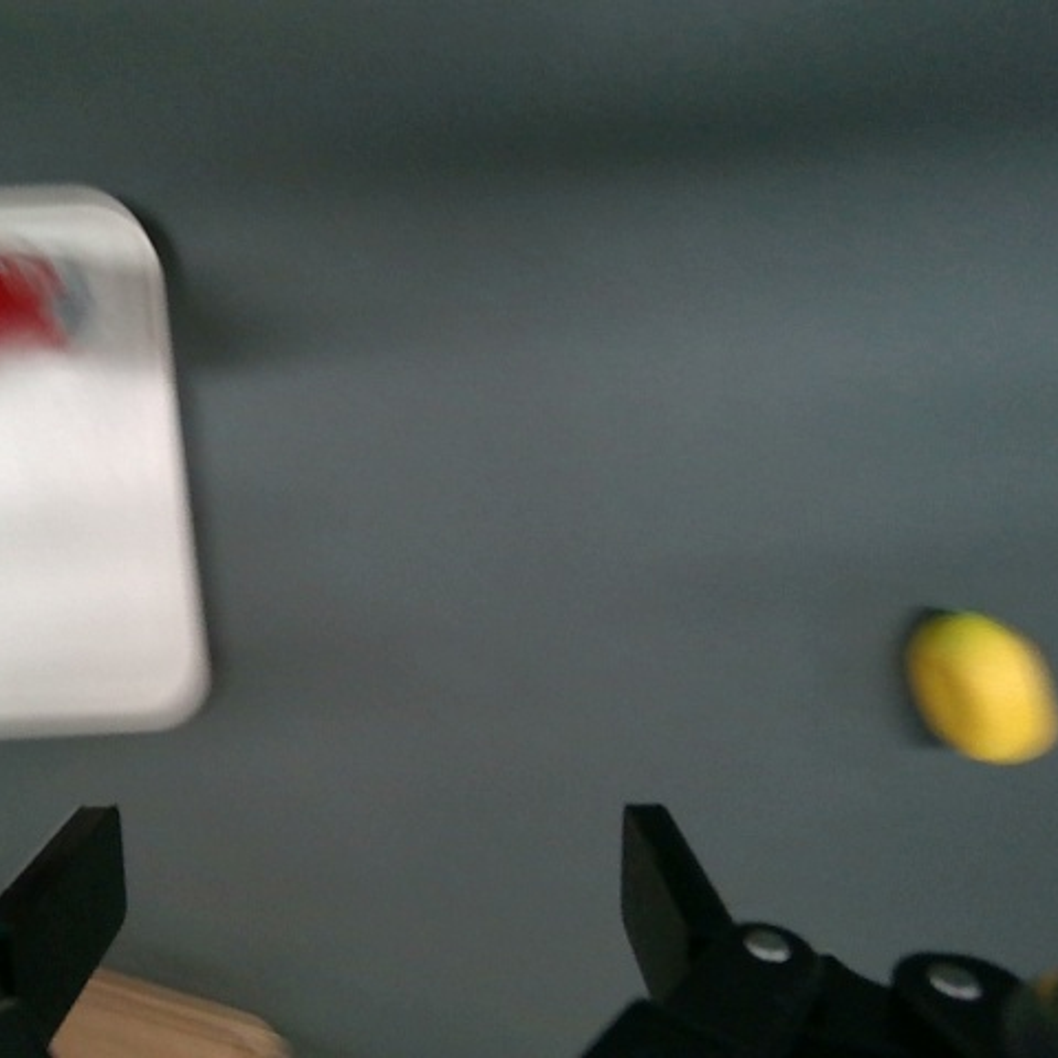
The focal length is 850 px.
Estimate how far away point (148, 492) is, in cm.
42.8
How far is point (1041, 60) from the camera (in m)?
0.40
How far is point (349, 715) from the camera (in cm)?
46.6
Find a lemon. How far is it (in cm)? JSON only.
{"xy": [981, 682], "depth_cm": 42.5}
